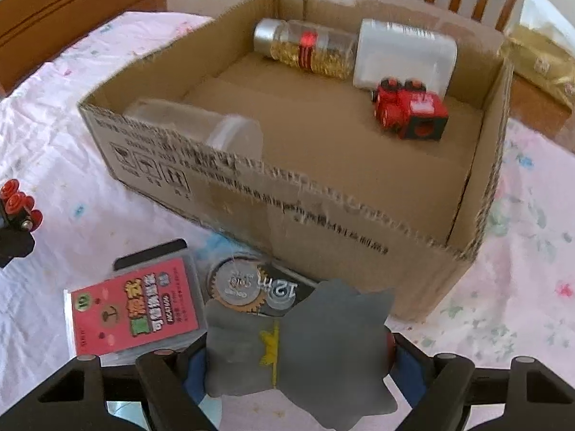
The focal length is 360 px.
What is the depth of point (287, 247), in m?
0.20
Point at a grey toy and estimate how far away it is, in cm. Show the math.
Position in the image: (308, 352)
Edges: (207, 360), (390, 353)
Apparent size = √((390 − 207)² + (360 − 353)²) = 183 px
Real size ≈ 6.1 cm
Distance = focal length × real size ÷ apparent size = 360 × 6.1 ÷ 183 = 12.0 cm
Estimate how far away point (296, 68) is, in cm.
31.1
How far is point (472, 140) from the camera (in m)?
0.27
